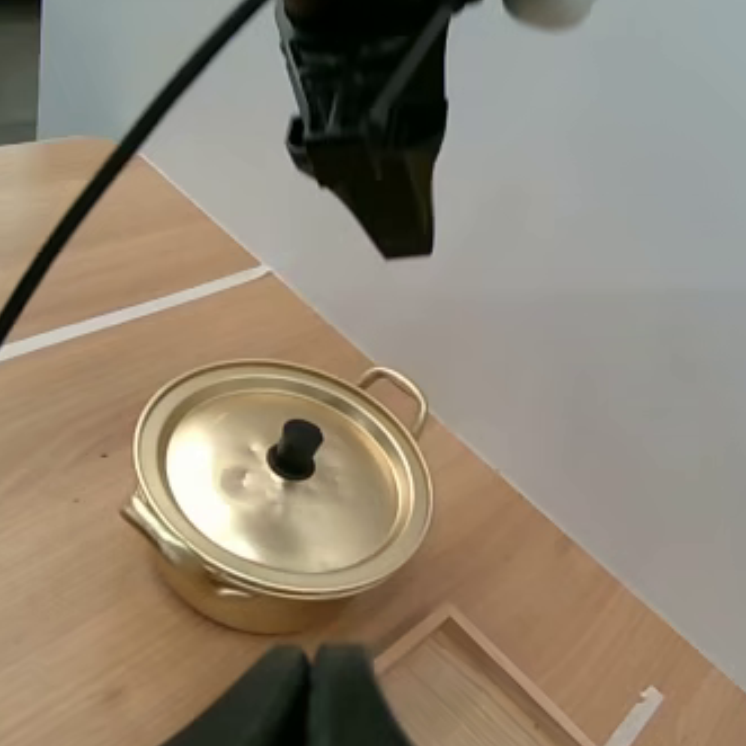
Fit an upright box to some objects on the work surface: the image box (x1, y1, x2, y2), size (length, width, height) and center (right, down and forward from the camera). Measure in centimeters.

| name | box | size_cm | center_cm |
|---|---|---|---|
| gold pot | [124, 361, 433, 633] | [29.4, 16.7, 10.0] | [-4.5, 3.9, 54.3] |

